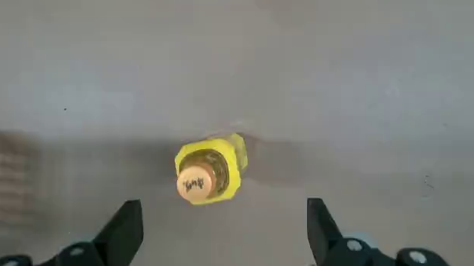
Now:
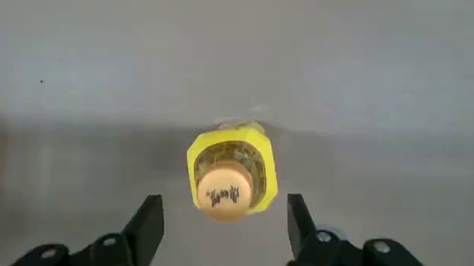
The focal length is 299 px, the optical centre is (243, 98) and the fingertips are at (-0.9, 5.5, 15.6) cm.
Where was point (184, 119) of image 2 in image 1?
[178, 134]
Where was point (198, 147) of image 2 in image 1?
[181, 154]
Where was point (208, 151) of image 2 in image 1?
[188, 157]
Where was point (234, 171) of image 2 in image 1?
[200, 168]
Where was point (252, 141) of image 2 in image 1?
[218, 148]
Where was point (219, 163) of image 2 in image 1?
[192, 164]
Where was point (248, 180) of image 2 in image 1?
[210, 174]
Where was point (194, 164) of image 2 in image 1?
[178, 167]
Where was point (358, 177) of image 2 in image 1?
[325, 174]
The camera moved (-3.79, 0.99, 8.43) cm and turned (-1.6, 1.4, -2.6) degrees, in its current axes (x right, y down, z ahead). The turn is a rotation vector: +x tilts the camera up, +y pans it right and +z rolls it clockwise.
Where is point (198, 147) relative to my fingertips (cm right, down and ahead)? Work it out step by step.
In image 1: (181, 154)
Lens distortion: small
With the camera's turn undone = (181, 154) rotated by (1.6, -1.4, 2.6) degrees = (171, 143)
Disparity in x = 171 - 198 = -27 px
Pixels from centre = 171 - 243 = -72 px
Depth = (focal length * move right - pixels from centre * move ahead) / disparity = (299 * (-3.79) - (-72) * 8.43) / (-27) = (-1133.21 - (-606.96)) / (-27) = -526.25 / (-27) = 19.5 cm
Right of the camera = (x - centre x) * depth / focal length = (198 - 243) * 19.5 / 299 = -2.9 cm
Down from the camera = (y - centre y) * depth / focal length = (147 - 98) * 19.5 / 299 = 3.2 cm
Offset = (right, down, depth) - fingertips = (-2.9, 3.2, 19.5) - (-0.9, 5.5, 15.6) = (-2.0, -2.3, 3.9) cm
If I closed now, would that point be between the fingertips? no
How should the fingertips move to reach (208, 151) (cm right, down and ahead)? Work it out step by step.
In image 1: (188, 157)
Lens distortion: small
With the camera's turn undone = (188, 157) rotated by (1.6, -1.4, 2.6) degrees = (178, 146)
Disparity in x = 178 - 208 = -30 px
Pixels from centre = 178 - 243 = -65 px
Depth = (focal length * move right - pixels from centre * move ahead) / disparity = (299 * (-3.79) - (-65) * 8.43) / (-30) = (-1133.21 - (-547.95)) / (-30) = -585.26 / (-30) = 19.5 cm
Right of the camera = (x - centre x) * depth / focal length = (208 - 243) * 19.5 / 299 = -2.3 cm
Down from the camera = (y - centre y) * depth / focal length = (151 - 98) * 19.5 / 299 = 3.5 cm
Offset = (right, down, depth) - fingertips = (-2.3, 3.5, 19.5) - (-0.9, 5.5, 15.6) = (-1.4, -2.0, 3.9) cm
If I closed now, would that point be between the fingertips? no
